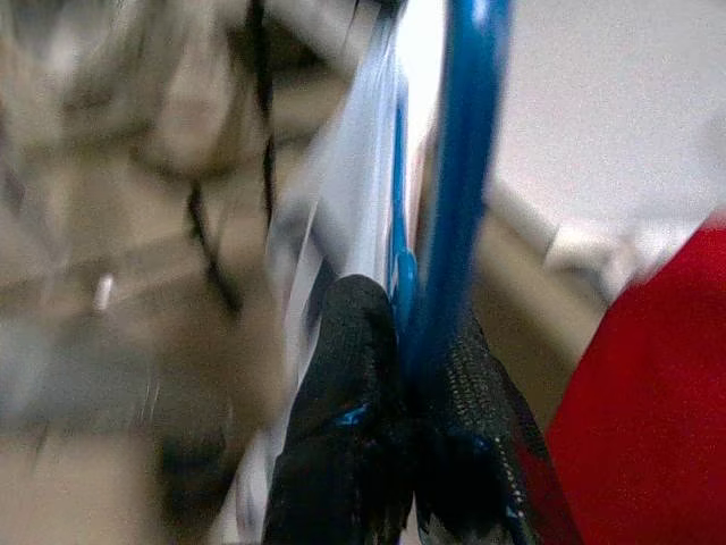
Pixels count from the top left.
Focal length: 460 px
56 centimetres — is the surface at (686,345) closer than that to the camera? True or false?
True
How far apart, point to point, are the surface at (622,283) and the surface at (656,284)? Tell me briefly.
About 4.5 centimetres apart.
Can you tell how far the surface at (344,286) is from the camera? Tell me briefly.
Maybe 8.4 centimetres.
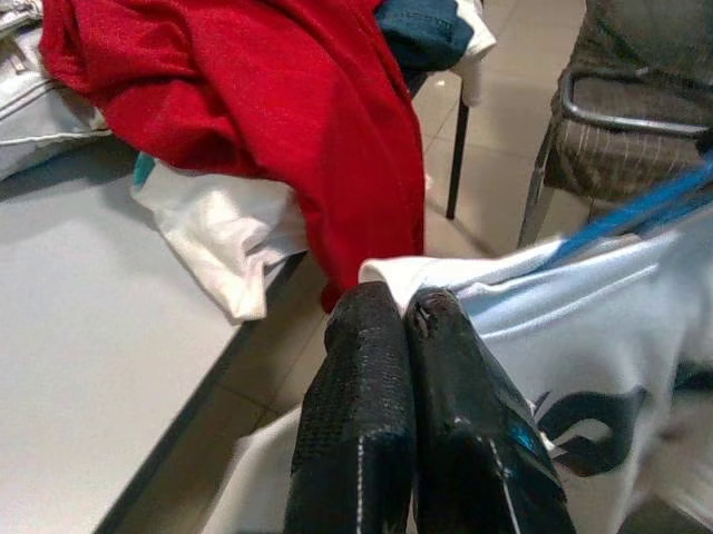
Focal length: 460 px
11 centimetres — is the surface at (78,423) closer than that to the camera? True or false?
False
How far apart, point to point, are the surface at (166,189) and the surface at (89,258)? Tell me briefly.
About 7.5 centimetres apart.
Can you tell how far the surface at (520,293) is from the camera? Tell me briefly.
Maybe 10.7 centimetres.
